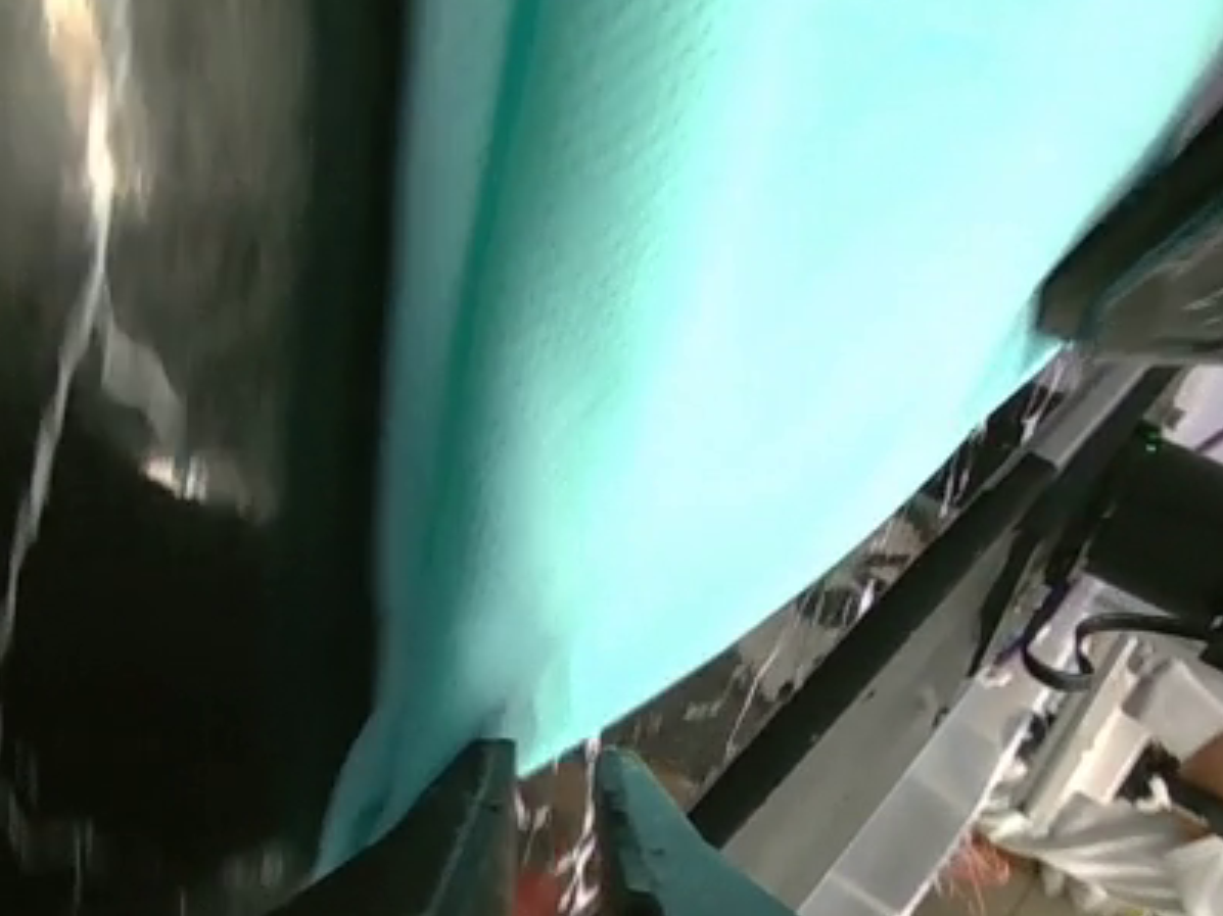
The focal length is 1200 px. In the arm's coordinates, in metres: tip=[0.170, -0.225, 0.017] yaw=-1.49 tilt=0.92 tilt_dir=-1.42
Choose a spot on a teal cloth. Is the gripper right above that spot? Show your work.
Teal cloth: pixel (761, 148)
Going straight down, the gripper lands at: (509, 760)
Error right in the image: about 0.038 m
Error up in the image: about 0.066 m
Image right, in the arm's axes = (cos(yaw), sin(yaw)) = (cos(-1.49), sin(-1.49)) = (0.081, -0.997)
Image up, in the arm's axes = (-sin(yaw), cos(yaw)) = (0.997, 0.081)
Move = error right * image right + error up * image up = 0.038 * (0.081, -0.997) + 0.066 * (0.997, 0.081) = (0.069, -0.033) m
New position = tip + move = (0.170, -0.225) + (0.069, -0.033) = (0.239, -0.258) m
Distance to move = sqrt(0.069^2 + (-0.033)^2) = 0.076 m
Lined up (within 0.02 m)? 0.076 >= 0.02, so no
